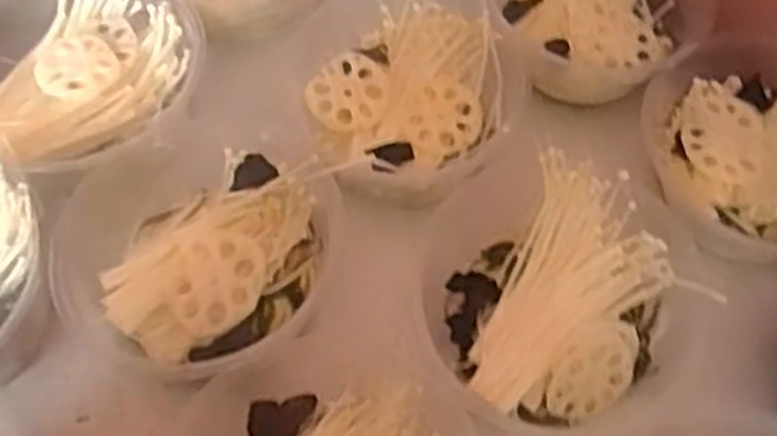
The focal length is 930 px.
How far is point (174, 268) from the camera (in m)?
0.530
